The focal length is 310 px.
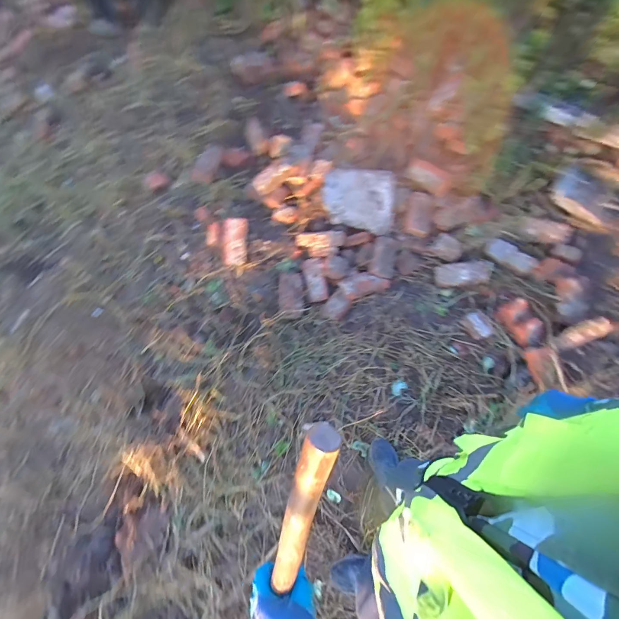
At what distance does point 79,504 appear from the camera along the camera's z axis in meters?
1.27

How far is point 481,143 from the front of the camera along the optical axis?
5.619 ft

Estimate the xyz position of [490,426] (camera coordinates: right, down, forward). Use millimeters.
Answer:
(785, 508, 1372)

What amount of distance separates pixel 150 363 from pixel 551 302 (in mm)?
1957

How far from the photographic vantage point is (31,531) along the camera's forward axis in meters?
1.21

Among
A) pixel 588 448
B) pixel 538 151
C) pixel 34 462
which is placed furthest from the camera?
pixel 538 151

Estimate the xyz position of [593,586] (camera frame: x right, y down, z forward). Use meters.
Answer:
(0.145, 0.142, 0.162)

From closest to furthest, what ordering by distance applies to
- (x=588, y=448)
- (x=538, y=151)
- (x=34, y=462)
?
(x=588, y=448) < (x=34, y=462) < (x=538, y=151)

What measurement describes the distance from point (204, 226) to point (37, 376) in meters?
1.05

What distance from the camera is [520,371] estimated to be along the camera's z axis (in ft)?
4.91

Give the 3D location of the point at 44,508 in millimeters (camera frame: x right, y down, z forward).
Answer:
(-1097, 826, 1261)

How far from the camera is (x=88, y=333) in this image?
147.7cm

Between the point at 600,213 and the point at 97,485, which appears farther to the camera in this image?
the point at 600,213

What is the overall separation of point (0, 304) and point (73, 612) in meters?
1.40

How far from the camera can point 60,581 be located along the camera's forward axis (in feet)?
3.80

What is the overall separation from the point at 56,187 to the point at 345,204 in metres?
1.70

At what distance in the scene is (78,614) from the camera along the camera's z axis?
3.595ft

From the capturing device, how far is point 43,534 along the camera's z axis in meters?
1.22

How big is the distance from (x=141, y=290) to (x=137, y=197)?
50.1 centimetres

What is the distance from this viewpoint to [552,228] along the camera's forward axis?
5.528 ft

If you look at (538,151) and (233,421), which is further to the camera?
(538,151)

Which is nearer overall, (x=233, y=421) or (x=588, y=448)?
(x=588, y=448)

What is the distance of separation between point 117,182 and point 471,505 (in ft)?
7.03
